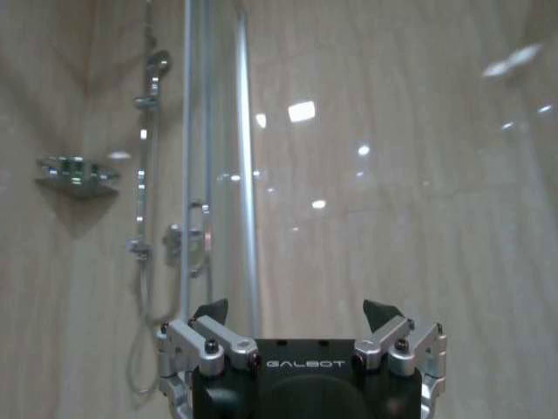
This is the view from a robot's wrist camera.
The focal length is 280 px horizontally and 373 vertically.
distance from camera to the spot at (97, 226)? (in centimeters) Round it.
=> 109 cm
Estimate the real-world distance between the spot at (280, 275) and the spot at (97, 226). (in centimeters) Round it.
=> 74 cm
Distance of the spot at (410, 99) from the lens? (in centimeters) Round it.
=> 94 cm
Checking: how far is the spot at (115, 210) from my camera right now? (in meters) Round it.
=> 1.08 m
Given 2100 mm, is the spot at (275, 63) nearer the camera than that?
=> yes
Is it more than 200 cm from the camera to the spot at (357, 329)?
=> no
